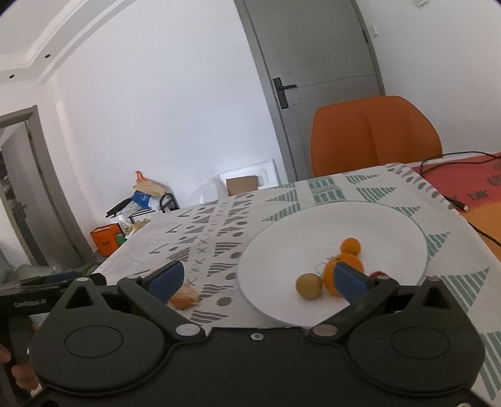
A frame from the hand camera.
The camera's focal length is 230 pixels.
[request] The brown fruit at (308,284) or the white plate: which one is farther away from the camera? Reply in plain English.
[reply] The white plate is further away.
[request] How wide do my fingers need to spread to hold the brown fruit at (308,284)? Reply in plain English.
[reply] It's about 1.0 inches across.
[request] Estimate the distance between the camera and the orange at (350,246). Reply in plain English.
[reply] Looks like 9.8 inches.
